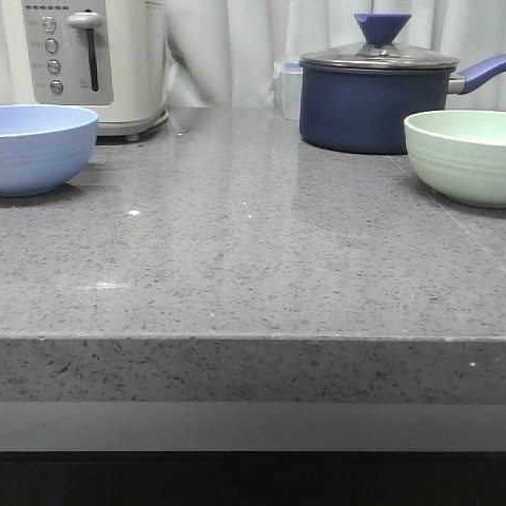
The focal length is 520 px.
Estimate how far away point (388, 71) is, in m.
0.509
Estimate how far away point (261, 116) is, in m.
0.833
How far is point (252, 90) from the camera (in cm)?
81.7
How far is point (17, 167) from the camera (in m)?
0.380
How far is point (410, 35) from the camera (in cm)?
81.4
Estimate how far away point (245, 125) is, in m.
0.837
